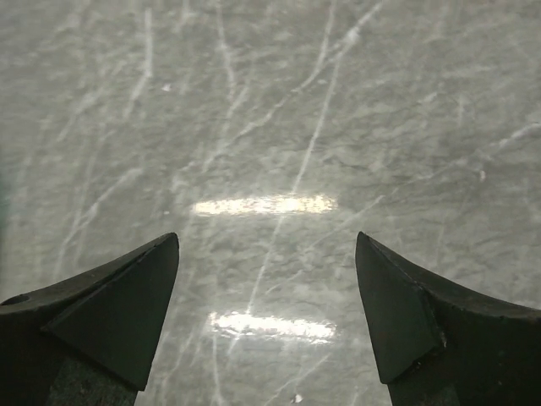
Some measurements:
When point x=516, y=167 and point x=212, y=20 are compared by distance to the camera, the closer is point x=516, y=167.
Point x=409, y=348 sits 9 centimeters from the camera.
When point x=138, y=154 and point x=366, y=91 are compared by distance to the camera, the closer is point x=366, y=91.
The segment joining point x=409, y=348 and point x=516, y=167 has a length of 26 centimeters.
From the lens, point x=79, y=54 is about 49 centimeters away.
